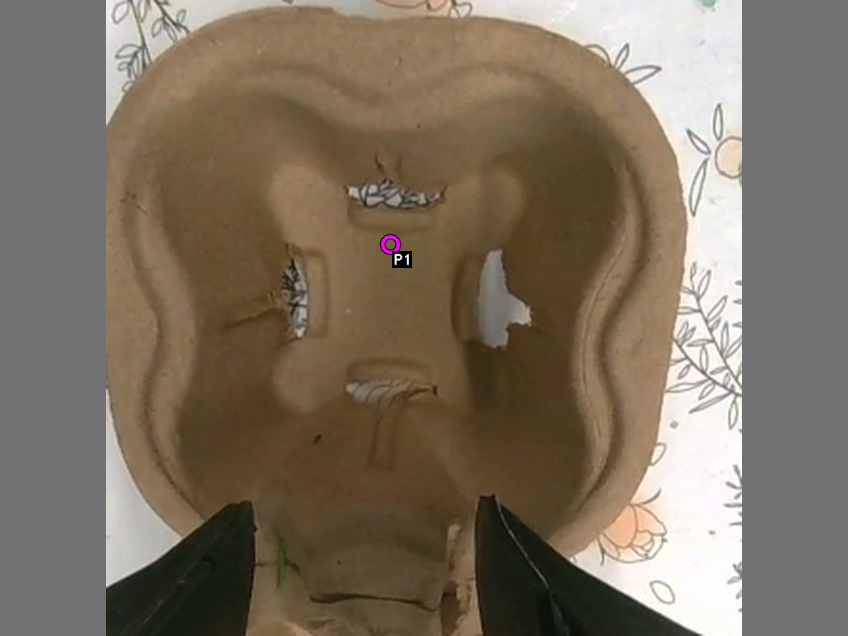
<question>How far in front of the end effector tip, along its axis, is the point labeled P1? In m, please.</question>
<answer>around 0.059 metres</answer>
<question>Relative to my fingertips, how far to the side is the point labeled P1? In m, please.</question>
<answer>right by 0.005 metres</answer>
